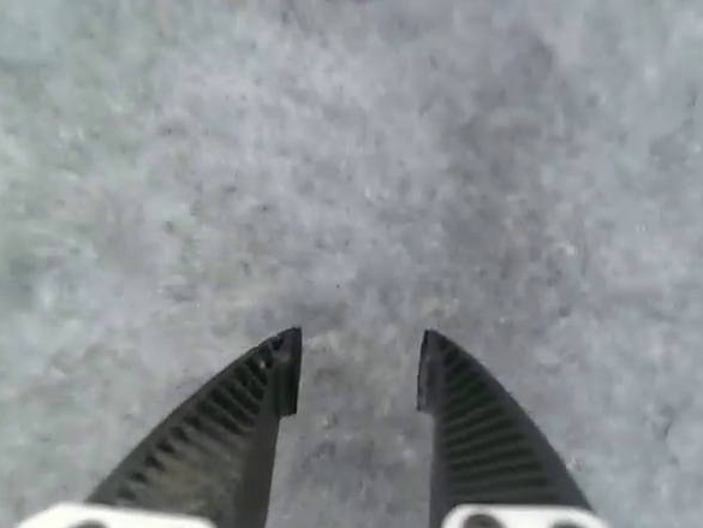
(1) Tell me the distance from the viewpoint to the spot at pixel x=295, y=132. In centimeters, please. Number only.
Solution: 15.0
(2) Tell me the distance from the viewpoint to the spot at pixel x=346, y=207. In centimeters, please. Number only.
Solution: 14.9
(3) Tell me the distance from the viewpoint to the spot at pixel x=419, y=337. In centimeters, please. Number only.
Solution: 14.8
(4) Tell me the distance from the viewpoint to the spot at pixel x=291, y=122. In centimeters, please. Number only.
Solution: 15.0
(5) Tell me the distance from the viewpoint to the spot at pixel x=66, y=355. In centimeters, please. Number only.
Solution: 13.3
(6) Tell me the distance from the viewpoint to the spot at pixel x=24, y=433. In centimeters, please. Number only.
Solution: 12.9
